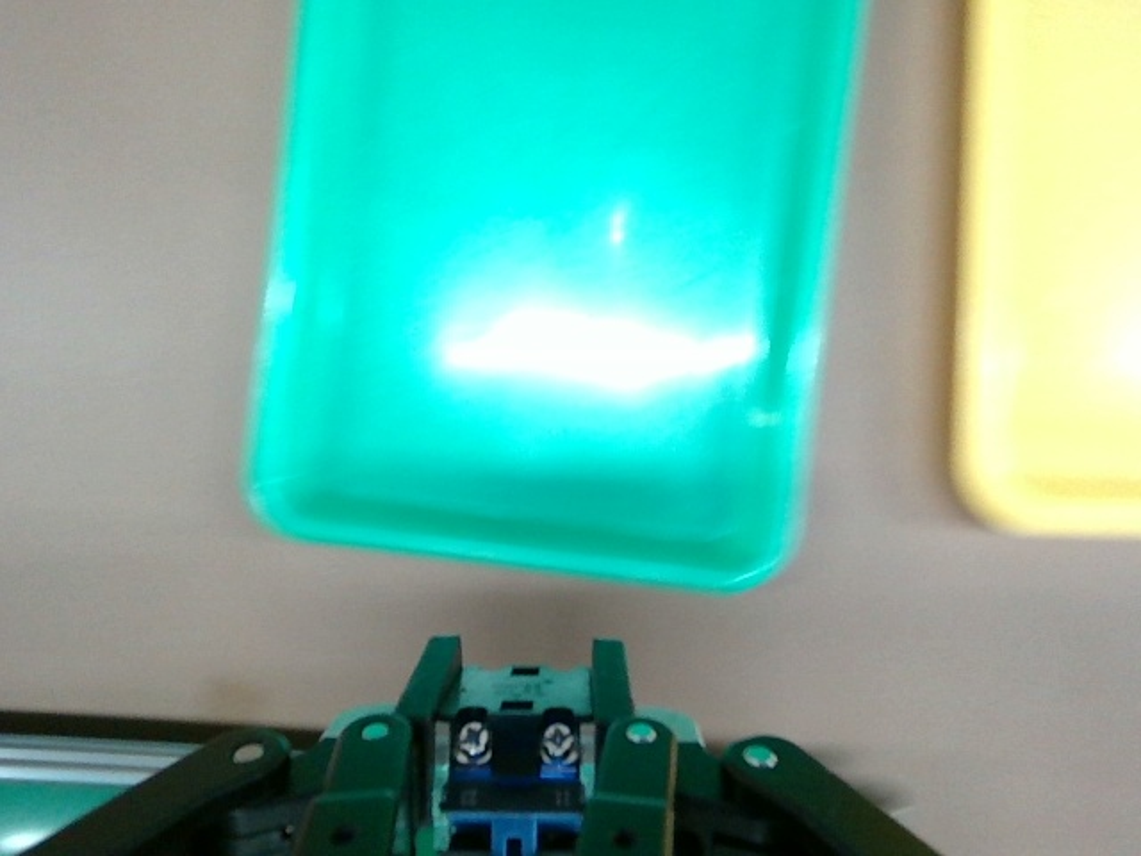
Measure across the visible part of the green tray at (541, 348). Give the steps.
Real size ≈ 25.4 cm
Opposite edges: (276, 233), (822, 300)
Apparent size = √((822 − 276)² + (300 − 233)²) = 550 px
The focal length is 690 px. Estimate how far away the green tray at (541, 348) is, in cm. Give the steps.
Depth = focal length × real size ÷ apparent size = 690 × 25.4 ÷ 550 = 31.9 cm
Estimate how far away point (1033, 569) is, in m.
0.337
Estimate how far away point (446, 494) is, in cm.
34.0
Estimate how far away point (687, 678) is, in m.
0.342
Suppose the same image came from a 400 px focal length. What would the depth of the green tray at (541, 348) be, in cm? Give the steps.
Depth = focal length × real size ÷ apparent size = 400 × 25.4 ÷ 550 = 18.5 cm
